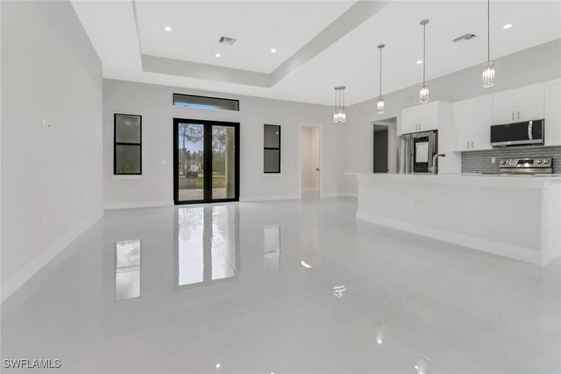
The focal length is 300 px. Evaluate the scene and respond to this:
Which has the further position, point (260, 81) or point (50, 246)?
point (260, 81)

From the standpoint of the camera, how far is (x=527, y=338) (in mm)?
1709

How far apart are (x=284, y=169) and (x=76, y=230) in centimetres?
619

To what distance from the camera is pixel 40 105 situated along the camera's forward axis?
3029 millimetres

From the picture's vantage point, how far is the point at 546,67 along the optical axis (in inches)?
203

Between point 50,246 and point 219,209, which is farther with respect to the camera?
point 219,209

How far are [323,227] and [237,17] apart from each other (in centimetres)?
387

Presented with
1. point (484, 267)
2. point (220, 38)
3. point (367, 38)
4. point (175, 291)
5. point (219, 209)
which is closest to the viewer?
point (175, 291)

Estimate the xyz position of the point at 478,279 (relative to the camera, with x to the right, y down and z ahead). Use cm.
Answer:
(175, 82, 263)

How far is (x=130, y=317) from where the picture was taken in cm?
194

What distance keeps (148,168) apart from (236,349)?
696cm

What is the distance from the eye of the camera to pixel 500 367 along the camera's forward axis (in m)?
1.46

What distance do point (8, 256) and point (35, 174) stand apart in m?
0.91

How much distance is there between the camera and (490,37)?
195 inches

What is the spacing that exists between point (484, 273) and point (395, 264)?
2.56 feet

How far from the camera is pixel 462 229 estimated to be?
393 cm

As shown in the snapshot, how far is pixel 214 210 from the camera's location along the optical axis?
22.8ft

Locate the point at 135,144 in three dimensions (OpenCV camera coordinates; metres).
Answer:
(-3.67, -1.09, 7.50)

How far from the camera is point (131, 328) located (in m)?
1.80

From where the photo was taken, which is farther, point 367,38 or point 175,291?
point 367,38

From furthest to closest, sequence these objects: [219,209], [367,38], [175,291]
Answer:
[219,209], [367,38], [175,291]

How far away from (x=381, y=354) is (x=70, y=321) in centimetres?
189

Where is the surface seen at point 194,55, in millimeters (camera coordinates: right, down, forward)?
(-1959, -2984, 6727)
